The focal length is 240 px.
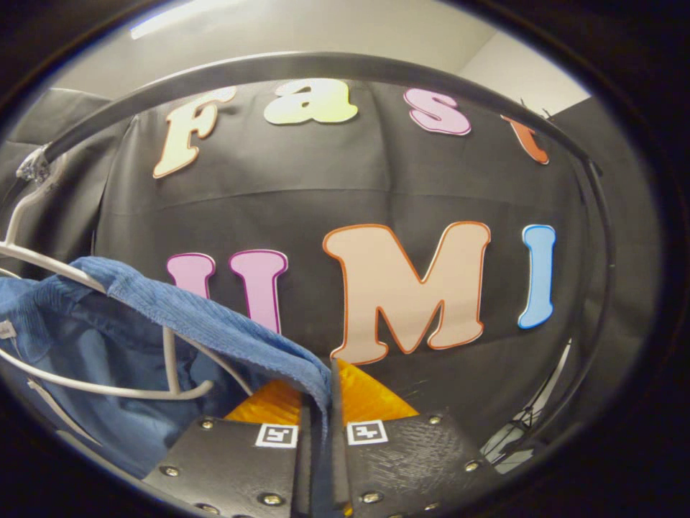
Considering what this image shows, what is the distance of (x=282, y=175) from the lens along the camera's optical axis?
16.91 inches

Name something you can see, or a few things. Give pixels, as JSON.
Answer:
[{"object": "hanger", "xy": [108, 388]}, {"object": "rail", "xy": [316, 65]}]

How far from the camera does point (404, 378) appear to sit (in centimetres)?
41.1

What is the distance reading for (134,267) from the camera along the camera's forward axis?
0.392 metres

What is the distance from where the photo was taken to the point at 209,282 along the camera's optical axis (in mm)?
406

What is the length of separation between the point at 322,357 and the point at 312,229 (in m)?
0.278

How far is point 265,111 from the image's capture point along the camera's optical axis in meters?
0.468

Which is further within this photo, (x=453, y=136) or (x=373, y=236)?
(x=453, y=136)

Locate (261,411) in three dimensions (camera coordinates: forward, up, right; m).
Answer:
(0.076, -0.078, -0.035)

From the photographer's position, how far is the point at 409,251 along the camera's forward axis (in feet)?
1.367

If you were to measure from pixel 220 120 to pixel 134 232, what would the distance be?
0.424m

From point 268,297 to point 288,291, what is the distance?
0.041 m

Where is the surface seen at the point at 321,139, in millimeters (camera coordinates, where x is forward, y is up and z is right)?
(456, 310, -45)

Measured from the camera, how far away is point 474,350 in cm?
42.7

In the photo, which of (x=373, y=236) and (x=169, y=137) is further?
(x=169, y=137)

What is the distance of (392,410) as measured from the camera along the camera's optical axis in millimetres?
80

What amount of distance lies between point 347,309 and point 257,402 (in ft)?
1.054
